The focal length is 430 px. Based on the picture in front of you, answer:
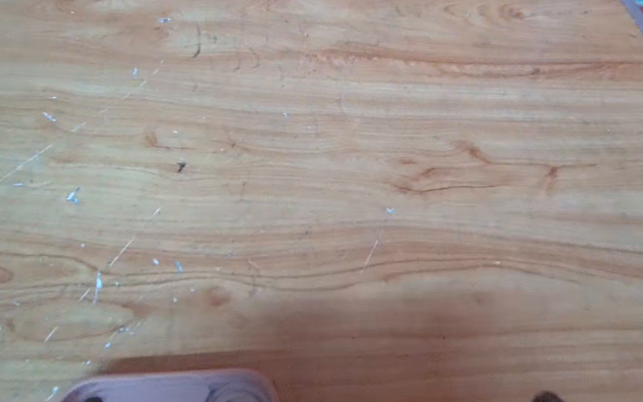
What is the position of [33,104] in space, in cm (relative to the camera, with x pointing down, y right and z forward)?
(-4.6, -14.6, 21.6)

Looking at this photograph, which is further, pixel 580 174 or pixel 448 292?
pixel 580 174

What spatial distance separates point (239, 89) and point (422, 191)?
0.358ft

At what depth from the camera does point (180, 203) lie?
7.62 inches

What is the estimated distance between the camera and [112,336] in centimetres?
16.4

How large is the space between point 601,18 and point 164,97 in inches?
11.36

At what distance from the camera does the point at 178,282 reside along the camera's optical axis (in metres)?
0.176

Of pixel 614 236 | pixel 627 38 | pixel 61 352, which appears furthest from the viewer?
pixel 627 38

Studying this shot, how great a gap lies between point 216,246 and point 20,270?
7.6cm

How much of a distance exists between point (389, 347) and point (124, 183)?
13.3 cm

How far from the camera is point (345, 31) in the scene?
26.2 cm

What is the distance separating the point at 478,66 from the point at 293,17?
4.61 inches

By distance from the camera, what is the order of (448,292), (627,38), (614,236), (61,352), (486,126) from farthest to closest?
(627,38) → (486,126) → (614,236) → (448,292) → (61,352)

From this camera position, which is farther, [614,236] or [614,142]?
[614,142]

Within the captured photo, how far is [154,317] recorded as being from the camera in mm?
168

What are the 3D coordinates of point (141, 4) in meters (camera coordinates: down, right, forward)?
(-0.115, -0.112, 0.262)

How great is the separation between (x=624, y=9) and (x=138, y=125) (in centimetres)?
32.6

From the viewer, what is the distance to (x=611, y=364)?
0.172 m

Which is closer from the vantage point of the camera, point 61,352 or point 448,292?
point 61,352

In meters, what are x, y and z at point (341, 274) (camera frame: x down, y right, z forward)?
(0.028, 0.008, 0.182)

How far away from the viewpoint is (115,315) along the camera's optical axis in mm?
167

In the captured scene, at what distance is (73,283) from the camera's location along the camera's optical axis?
17.3 cm

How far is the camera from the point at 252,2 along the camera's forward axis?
0.888ft
